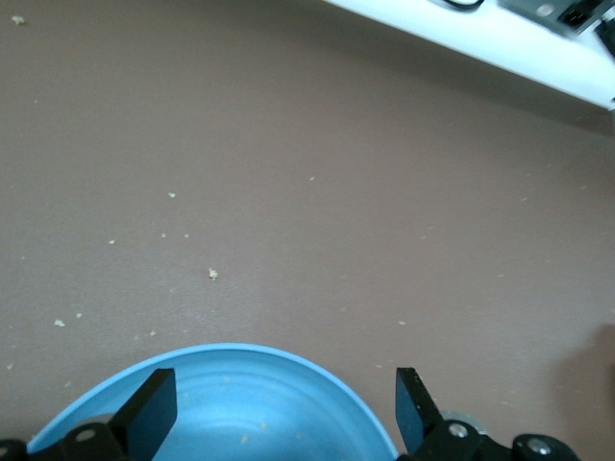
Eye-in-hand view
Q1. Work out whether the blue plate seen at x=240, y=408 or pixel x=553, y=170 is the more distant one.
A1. pixel x=553, y=170

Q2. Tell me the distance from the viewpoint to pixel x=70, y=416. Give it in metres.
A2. 0.146 metres

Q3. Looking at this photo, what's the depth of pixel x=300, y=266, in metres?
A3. 0.245 metres

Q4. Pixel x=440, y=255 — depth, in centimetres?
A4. 28.3 centimetres

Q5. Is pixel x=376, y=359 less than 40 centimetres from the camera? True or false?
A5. true

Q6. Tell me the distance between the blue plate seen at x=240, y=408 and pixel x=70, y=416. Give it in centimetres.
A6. 7.3 centimetres

